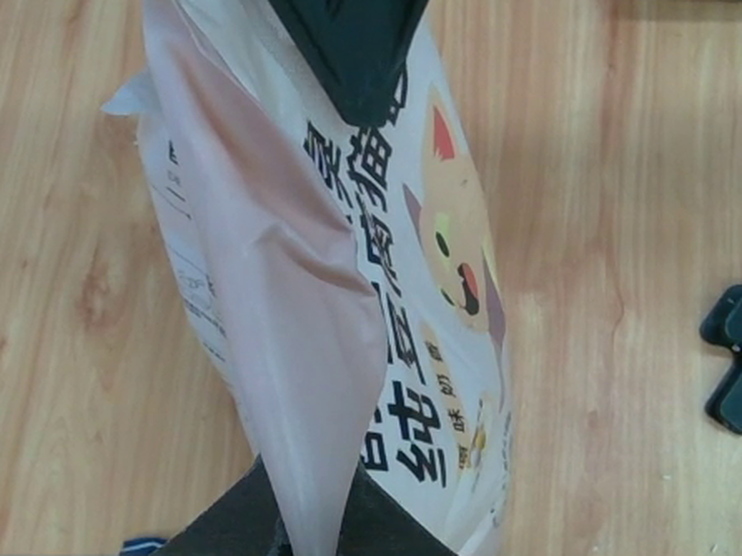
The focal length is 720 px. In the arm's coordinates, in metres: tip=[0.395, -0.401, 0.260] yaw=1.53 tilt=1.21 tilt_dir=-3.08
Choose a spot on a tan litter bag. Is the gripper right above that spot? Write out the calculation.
Tan litter bag: at (325, 222)
Spot straight below the gripper: (309, 428)
Offset right in the image ≈ 0.012 m
Offset up in the image ≈ 0.029 m
Image right, in the arm's axes = (cos(yaw), sin(yaw)) = (cos(1.53), sin(1.53)) = (0.041, 0.999)
Image up, in the arm's axes = (-sin(yaw), cos(yaw)) = (-0.999, 0.041)
Move = offset right × image right + offset up × image up = 0.012 × (0.041, 0.999) + 0.029 × (-0.999, 0.041) = (-0.028, 0.013) m
New position = tip + move = (0.395, -0.401) + (-0.028, 0.013) = (0.367, -0.388) m
Distance to move = √((-0.028)² + 0.013²) = 0.031 m
Lined up (within 0.02 m)? 0.031 ≥ 0.02, so no
